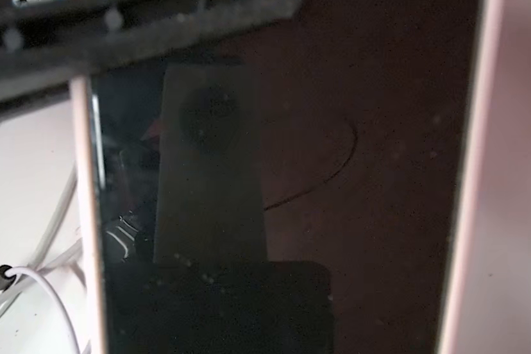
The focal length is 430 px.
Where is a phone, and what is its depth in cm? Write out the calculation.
Position in the image: (281, 152)
Endpoints: (75, 123), (477, 177)
Apparent span = sqrt((477 - 75)^2 + (177 - 123)^2) = 406 px
Actual span ≈ 7.5 cm
Depth = focal length * actual span / apparent span = 430 * 7.5 / 406 = 7.9 cm
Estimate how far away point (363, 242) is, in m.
0.084
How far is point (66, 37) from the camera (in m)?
0.072
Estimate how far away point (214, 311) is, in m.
0.088
